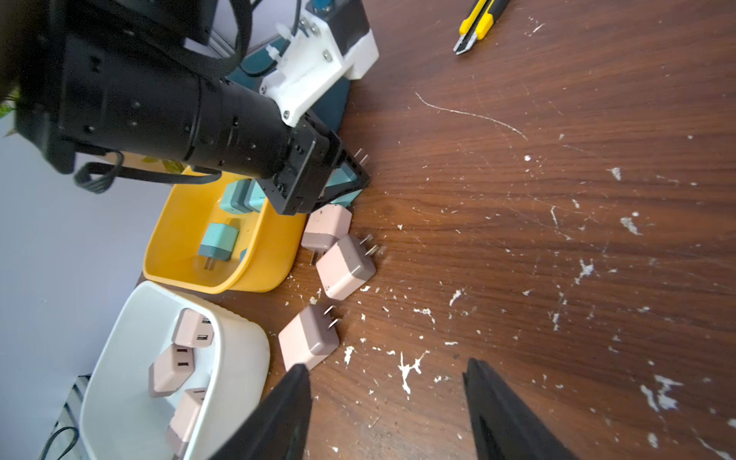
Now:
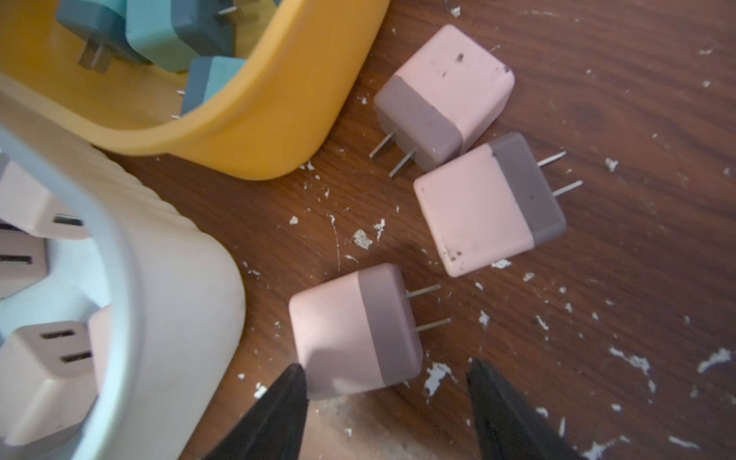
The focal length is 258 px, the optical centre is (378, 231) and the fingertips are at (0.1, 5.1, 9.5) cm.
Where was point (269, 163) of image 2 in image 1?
[266, 281]
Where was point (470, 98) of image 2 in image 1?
[328, 226]
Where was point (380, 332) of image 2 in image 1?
[308, 336]
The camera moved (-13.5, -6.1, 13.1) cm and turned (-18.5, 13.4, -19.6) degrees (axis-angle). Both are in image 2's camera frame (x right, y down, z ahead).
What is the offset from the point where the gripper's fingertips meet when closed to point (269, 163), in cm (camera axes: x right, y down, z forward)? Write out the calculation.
In image 1: (266, 281)
Lens distortion: small
With the camera's turn undone = (266, 281) rotated by (18.5, -13.4, 19.6) degrees = (185, 140)
Parallax in x = 185 − 269 = -84 px
Pixels from centre = 185 − 378 = -193 px
Depth = (focal length × move right − pixels from centre × move ahead) ÷ parallax = (258 × (-13.5) − (-193) × 13.1) ÷ (-84) = (-3483 − (-2528.3)) ÷ (-84) = -954.7 ÷ (-84) = 11.4 cm
Right of the camera ≈ -4.8 cm
Down from the camera ≈ -2.8 cm
From the fingertips = (right, down, depth) − fingertips = (-4.8, -2.8, 11.4) − (0.1, 5.1, 9.5) = (-4.9, -7.9, 1.9) cm
Would the fingertips close on that exact spot? no
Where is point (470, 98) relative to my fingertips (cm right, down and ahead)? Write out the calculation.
In image 1: (328, 226)
Lens distortion: small
With the camera's turn undone = (328, 226) rotated by (18.5, -13.4, 19.6) degrees = (276, 105)
Parallax in x = 276 − 470 = -194 px
Pixels from centre = 276 − 378 = -102 px
Depth = (focal length × move right − pixels from centre × move ahead) ÷ parallax = (258 × (-13.5) − (-102) × 13.1) ÷ (-194) = (-3483 − (-1336.2)) ÷ (-194) = -2146.8 ÷ (-194) = 11.1 cm
Right of the camera ≈ 3.9 cm
Down from the camera ≈ -5.3 cm
From the fingertips = (right, down, depth) − fingertips = (3.9, -5.3, 11.1) − (0.1, 5.1, 9.5) = (3.8, -10.4, 1.6) cm
Would the fingertips close on that exact spot? no
